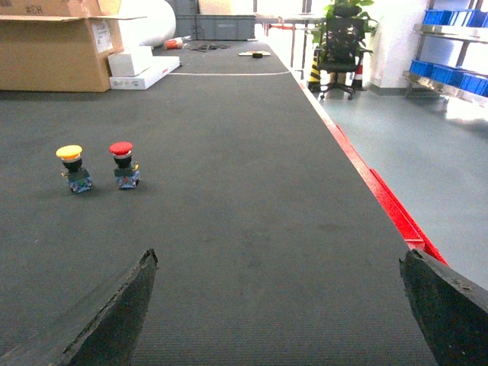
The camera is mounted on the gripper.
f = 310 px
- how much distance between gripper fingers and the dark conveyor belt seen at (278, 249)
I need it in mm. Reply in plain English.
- Something like 329 mm.
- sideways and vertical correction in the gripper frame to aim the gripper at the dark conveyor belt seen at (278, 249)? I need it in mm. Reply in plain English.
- It's 28 mm right and 214 mm down.
